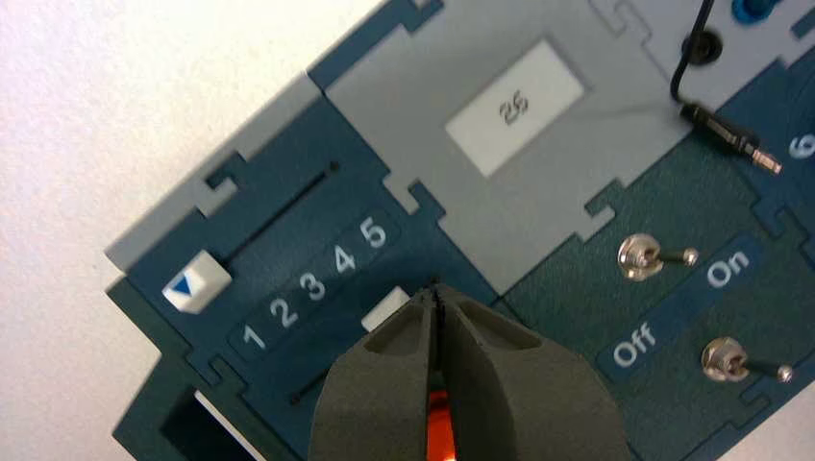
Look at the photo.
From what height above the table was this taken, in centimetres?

24.2 centimetres.

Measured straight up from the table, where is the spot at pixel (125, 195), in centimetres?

0.0 centimetres.

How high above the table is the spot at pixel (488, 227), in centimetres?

8.8 centimetres.

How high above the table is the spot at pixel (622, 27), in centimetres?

8.7 centimetres.

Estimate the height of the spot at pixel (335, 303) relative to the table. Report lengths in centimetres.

8.9 centimetres.

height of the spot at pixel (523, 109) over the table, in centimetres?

8.7 centimetres.

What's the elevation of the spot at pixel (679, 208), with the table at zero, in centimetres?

8.8 centimetres.

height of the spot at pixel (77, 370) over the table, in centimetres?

0.0 centimetres.

